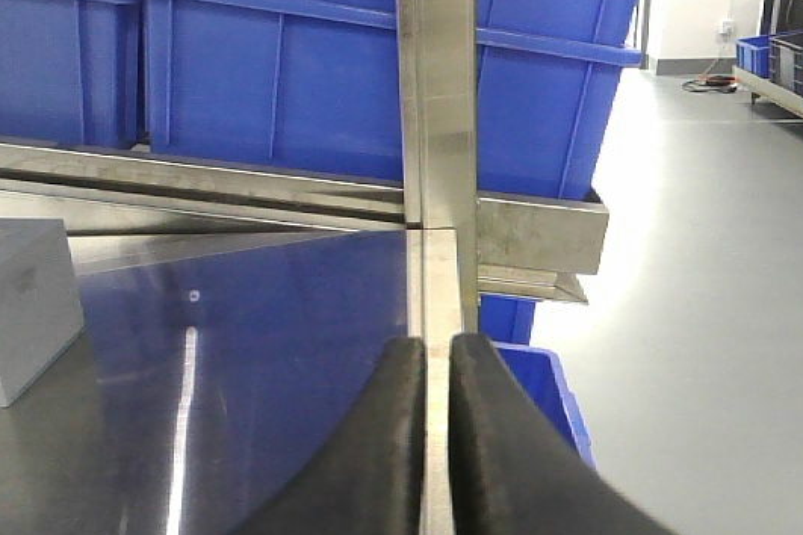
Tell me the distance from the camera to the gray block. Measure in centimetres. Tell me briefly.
43.4 centimetres from the camera.
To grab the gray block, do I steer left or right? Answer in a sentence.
The answer is left.
